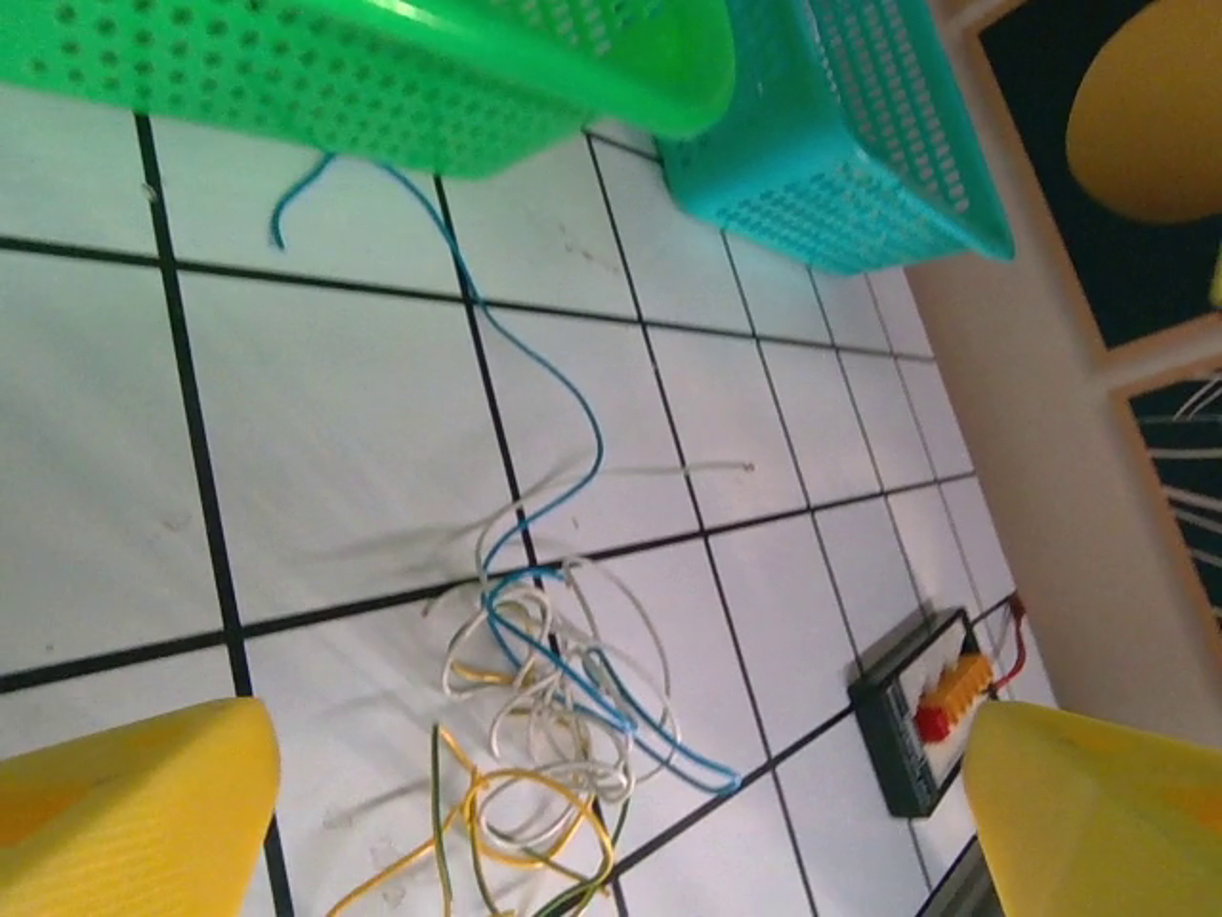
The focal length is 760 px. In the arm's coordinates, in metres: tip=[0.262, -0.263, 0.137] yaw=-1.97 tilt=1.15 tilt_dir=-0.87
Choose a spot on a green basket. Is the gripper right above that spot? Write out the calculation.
Green basket: at (451, 86)
Where the gripper would land: (225, 793)
Error right in the image ~ -0.007 m (measured in the arm's xy plane; from this camera angle, the point appears right of the landing spot)
Error up in the image ~ 0.175 m
Image right, in the arm's axes = (cos(yaw), sin(yaw)) = (cos(-1.97), sin(-1.97)) = (-0.389, -0.921)
Image up, in the arm's axes = (-sin(yaw), cos(yaw)) = (0.921, -0.389)
Move = error right * image right + error up * image up = -0.007 * (-0.389, -0.921) + 0.175 * (0.921, -0.389) = (0.164, -0.062) m
Goal = tip + move = (0.262, -0.263) + (0.164, -0.062) = (0.426, -0.325) m
Length of the move = sqrt(0.164**2 + (-0.062)**2) = 0.175 m
Lined up (within 0.02 m)? 0.175 >= 0.02, so no
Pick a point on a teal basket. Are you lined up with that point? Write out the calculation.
Teal basket: at (842, 161)
Where the gripper would land: (225, 793)
Error right in the image ~ 0.163 m
Error up in the image ~ 0.257 m
Image right, in the arm's axes = (cos(yaw), sin(yaw)) = (cos(-1.97), sin(-1.97)) = (-0.389, -0.921)
Image up, in the arm's axes = (-sin(yaw), cos(yaw)) = (0.921, -0.389)
Move = error right * image right + error up * image up = 0.163 * (-0.389, -0.921) + 0.257 * (0.921, -0.389) = (0.173, -0.250) m
Goal = tip + move = (0.262, -0.263) + (0.173, -0.250) = (0.435, -0.513) m
Length of the move = sqrt(0.173**2 + (-0.250)**2) = 0.304 m
Lined up (within 0.02 m)? 0.304 >= 0.02, so no
